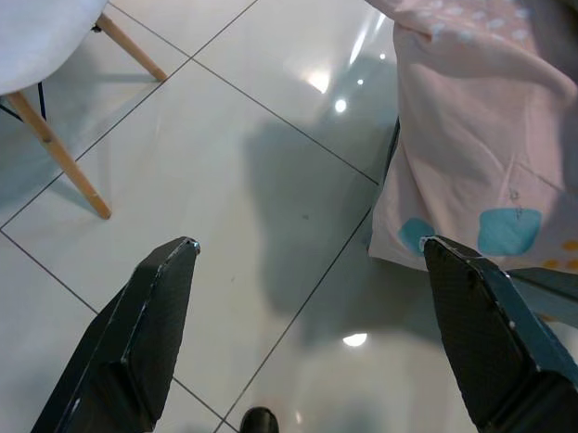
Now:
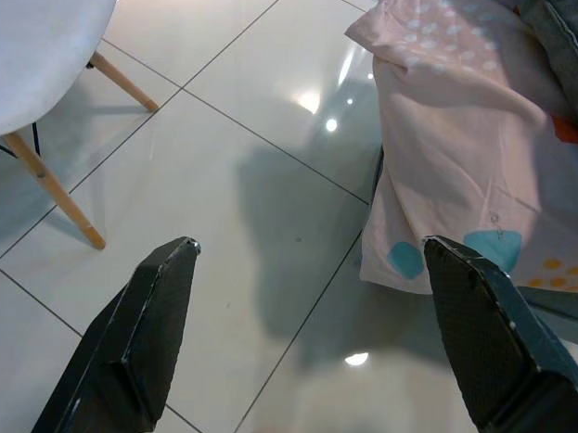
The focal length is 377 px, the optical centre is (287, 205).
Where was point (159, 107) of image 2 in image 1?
[167, 76]
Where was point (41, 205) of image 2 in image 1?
[47, 171]
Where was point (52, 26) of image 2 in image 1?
out of view
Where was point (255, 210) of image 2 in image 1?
[262, 186]
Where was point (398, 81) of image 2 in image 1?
[420, 50]
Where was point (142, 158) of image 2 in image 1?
[149, 128]
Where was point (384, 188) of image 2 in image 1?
[398, 163]
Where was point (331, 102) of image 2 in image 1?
[344, 78]
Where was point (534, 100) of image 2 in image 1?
[566, 72]
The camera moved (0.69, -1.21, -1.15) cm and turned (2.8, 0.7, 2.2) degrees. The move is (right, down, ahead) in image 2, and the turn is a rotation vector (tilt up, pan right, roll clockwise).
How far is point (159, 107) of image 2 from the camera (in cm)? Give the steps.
Same point in image 1: (167, 76)
Lens distortion: small
Corrected for the turn = (167, 76) rotated by (-2.8, -0.7, -2.2) degrees = (159, 100)
Shift in y = 100 - 107 = -7 px, too small to triangulate
Depth ≈ 97.2 cm
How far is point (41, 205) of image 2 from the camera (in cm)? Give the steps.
Same point in image 1: (47, 171)
Lens distortion: small
Corrected for the turn = (47, 171) rotated by (-2.8, -0.7, -2.2) degrees = (40, 199)
Shift in y = 199 - 205 = -6 px, too small to triangulate
Depth ≈ 83.6 cm
